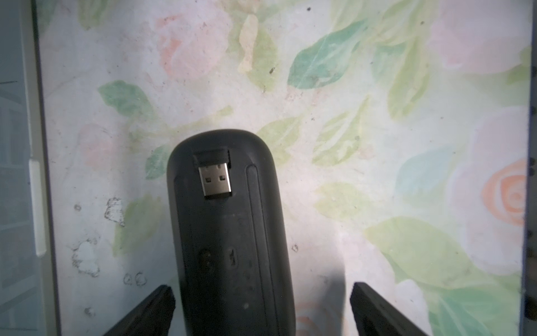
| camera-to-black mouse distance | 81 millimeters |
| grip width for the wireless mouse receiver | 12 millimeters |
